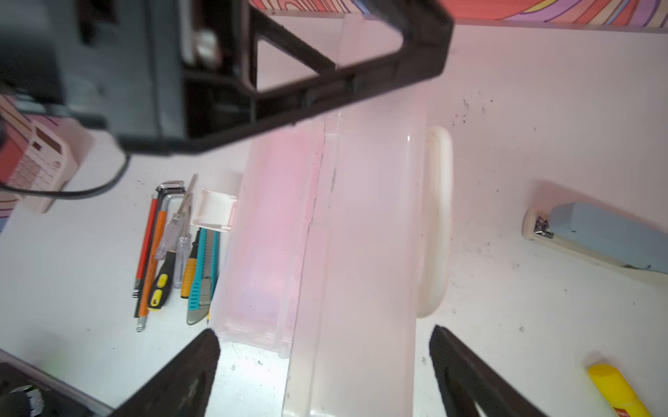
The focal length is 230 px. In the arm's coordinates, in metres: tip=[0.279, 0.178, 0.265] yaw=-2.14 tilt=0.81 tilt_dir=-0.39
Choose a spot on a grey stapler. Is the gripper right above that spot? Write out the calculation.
Grey stapler: pixel (596, 234)
Going straight down, the gripper lands at: (352, 305)
Error right in the picture ≈ 0.267 m
Error up in the picture ≈ 0.070 m
Picture right, in the arm's axes = (cos(yaw), sin(yaw)) = (cos(-2.14), sin(-2.14)) = (-0.539, -0.842)
Picture up, in the arm's axes = (-sin(yaw), cos(yaw)) = (0.842, -0.539)
Move = error right · picture right + error up · picture up = 0.267 · (-0.539, -0.842) + 0.070 · (0.842, -0.539) = (-0.085, -0.263) m
Target = tip + move = (0.279, 0.178) + (-0.085, -0.263) = (0.194, -0.085) m
Length of the move = √((-0.085)² + (-0.263)²) = 0.276 m
Lined up (within 0.02 m)? 0.276 ≥ 0.02, so no
